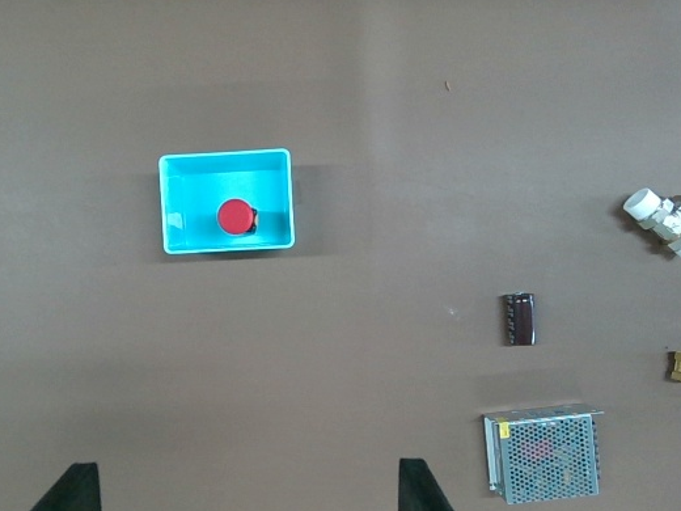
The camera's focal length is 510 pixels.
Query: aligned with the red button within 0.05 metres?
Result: Nope
